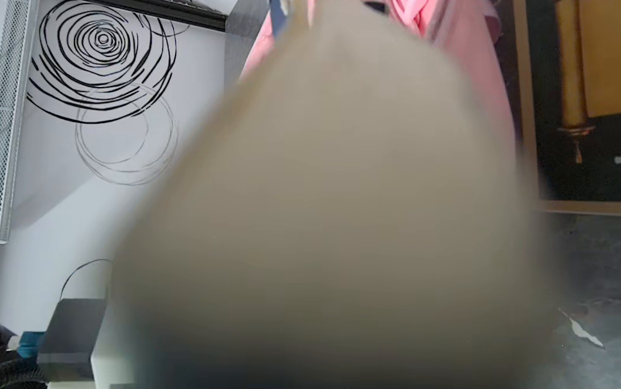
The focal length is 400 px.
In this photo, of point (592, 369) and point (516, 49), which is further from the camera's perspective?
point (516, 49)

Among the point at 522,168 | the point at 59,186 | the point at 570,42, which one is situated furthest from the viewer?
the point at 59,186

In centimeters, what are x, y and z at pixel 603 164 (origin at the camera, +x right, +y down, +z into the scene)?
(13.9, -1.4, 18.0)

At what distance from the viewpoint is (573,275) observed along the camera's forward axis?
0.210 m

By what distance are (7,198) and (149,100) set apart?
0.295 metres

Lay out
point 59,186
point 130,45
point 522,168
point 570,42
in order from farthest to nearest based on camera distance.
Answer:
1. point 130,45
2. point 59,186
3. point 522,168
4. point 570,42

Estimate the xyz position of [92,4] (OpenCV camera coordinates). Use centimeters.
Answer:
(-46.2, -37.9, 80.9)

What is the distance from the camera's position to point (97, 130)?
80.1 cm

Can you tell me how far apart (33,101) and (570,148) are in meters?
0.875

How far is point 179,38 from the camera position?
0.884 metres

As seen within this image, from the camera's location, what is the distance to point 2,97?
701 millimetres

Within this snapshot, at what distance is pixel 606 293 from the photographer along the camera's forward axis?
0.643 ft

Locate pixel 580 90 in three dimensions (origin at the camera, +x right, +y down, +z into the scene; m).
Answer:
(0.135, -0.049, 0.186)

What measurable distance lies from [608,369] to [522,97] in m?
0.131

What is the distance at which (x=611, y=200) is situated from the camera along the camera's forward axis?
0.583 ft

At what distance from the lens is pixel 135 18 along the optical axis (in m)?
0.846

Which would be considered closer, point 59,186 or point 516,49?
point 516,49

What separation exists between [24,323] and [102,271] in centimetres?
13.1

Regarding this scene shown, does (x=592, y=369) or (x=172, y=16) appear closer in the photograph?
(x=592, y=369)

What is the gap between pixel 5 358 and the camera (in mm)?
253

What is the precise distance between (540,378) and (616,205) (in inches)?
4.06

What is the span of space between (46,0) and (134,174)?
373 mm

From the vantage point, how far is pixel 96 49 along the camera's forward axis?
808mm
